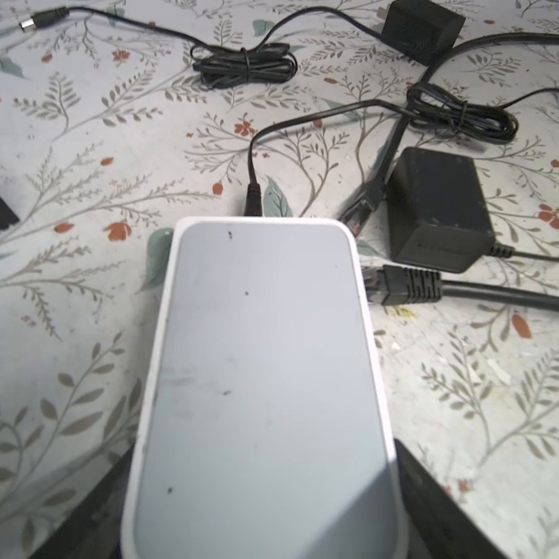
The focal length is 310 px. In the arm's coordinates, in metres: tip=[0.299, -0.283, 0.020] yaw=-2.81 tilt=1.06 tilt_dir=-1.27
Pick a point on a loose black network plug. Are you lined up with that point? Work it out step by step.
Loose black network plug: pixel (403, 285)
Spot straight below the gripper: (262, 461)
Offset right in the picture: about 0.058 m
Offset up in the picture: about 0.059 m
Picture right, in the arm's axes = (cos(yaw), sin(yaw)) = (cos(-2.81), sin(-2.81)) = (-0.946, -0.326)
Picture up, in the arm's axes = (-sin(yaw), cos(yaw)) = (0.326, -0.946)
Move = offset right * picture right + offset up * picture up = 0.058 * (-0.946, -0.326) + 0.059 * (0.326, -0.946) = (-0.036, -0.075) m
Target = tip + move = (0.299, -0.283) + (-0.036, -0.075) = (0.263, -0.358) m
Distance to move = sqrt((-0.036)^2 + (-0.075)^2) = 0.083 m
Lined up (within 0.02 m)? 0.083 >= 0.02, so no
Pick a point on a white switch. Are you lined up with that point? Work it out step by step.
White switch: pixel (262, 362)
Spot straight below the gripper: (262, 461)
Offset right in the picture: about 0.000 m
Offset up in the picture: about 0.023 m
Picture right, in the arm's axes = (cos(yaw), sin(yaw)) = (cos(-2.81), sin(-2.81)) = (-0.946, -0.326)
Picture up, in the arm's axes = (-sin(yaw), cos(yaw)) = (0.326, -0.946)
Move = offset right * picture right + offset up * picture up = 0.000 * (-0.946, -0.326) + 0.023 * (0.326, -0.946) = (0.007, -0.022) m
Target = tip + move = (0.299, -0.283) + (0.007, -0.022) = (0.306, -0.305) m
Distance to move = sqrt(0.007^2 + (-0.022)^2) = 0.023 m
Lined up (within 0.02 m)? 0.023 >= 0.02, so no
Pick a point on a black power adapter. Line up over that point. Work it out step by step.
Black power adapter: pixel (437, 207)
Spot straight below the gripper: (262, 461)
Offset right in the picture: about 0.073 m
Offset up in the picture: about 0.087 m
Picture right, in the arm's axes = (cos(yaw), sin(yaw)) = (cos(-2.81), sin(-2.81)) = (-0.946, -0.326)
Picture up, in the arm's axes = (-sin(yaw), cos(yaw)) = (0.326, -0.946)
Move = offset right * picture right + offset up * picture up = 0.073 * (-0.946, -0.326) + 0.087 * (0.326, -0.946) = (-0.041, -0.106) m
Target = tip + move = (0.299, -0.283) + (-0.041, -0.106) = (0.258, -0.389) m
Distance to move = sqrt((-0.041)^2 + (-0.106)^2) = 0.114 m
Lined up to begin with (within 0.02 m)? 0.114 >= 0.02, so no
